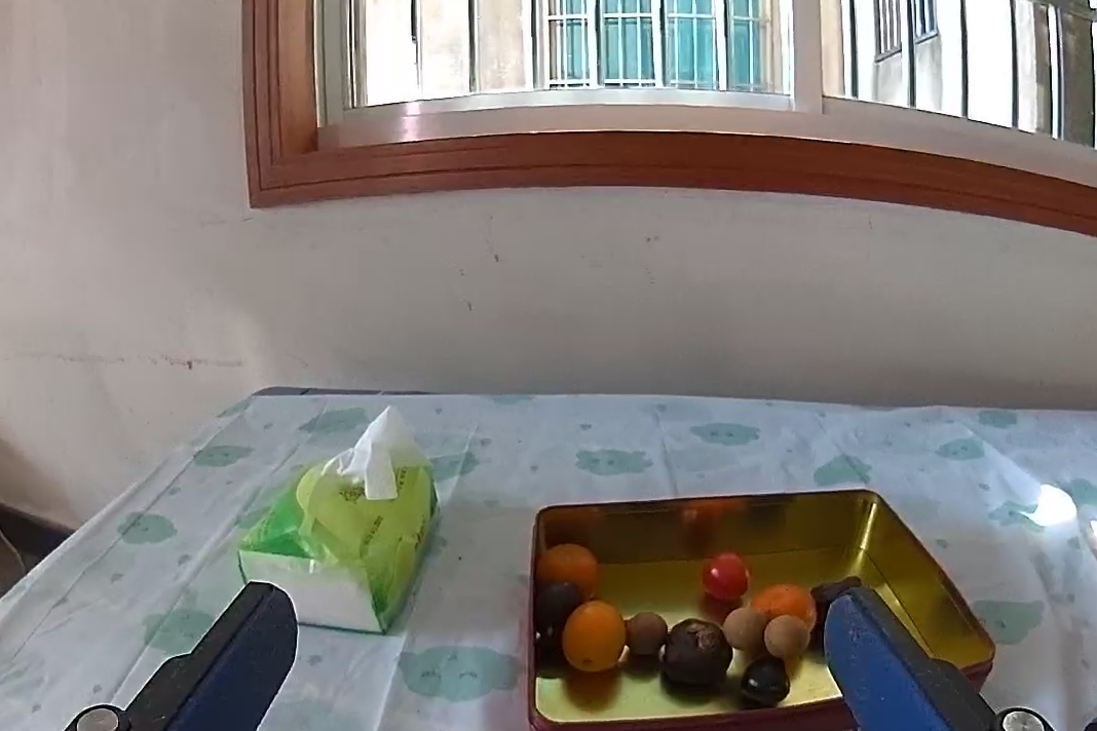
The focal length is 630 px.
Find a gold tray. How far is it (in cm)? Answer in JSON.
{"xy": [809, 540], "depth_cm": 41.0}
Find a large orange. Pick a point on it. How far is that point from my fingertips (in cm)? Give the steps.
Where the fingertips would meet: pixel (558, 568), depth ≈ 13.1 cm
Large orange: pixel (593, 638), depth ≈ 31.6 cm
Ahead = object depth - fingertip depth = 31.6 - 13.1 = 18.5 cm
Right of the fingertips ≈ 1.8 cm
Down from the fingertips ≈ 8.8 cm
Distance = √(ahead² + right² + down²) = √(18.5² + 1.8² + 8.8²) = 20.6 cm
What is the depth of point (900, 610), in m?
0.348
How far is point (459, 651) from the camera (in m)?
0.341
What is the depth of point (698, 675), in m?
0.306
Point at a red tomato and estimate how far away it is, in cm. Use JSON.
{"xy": [723, 572], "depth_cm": 36.7}
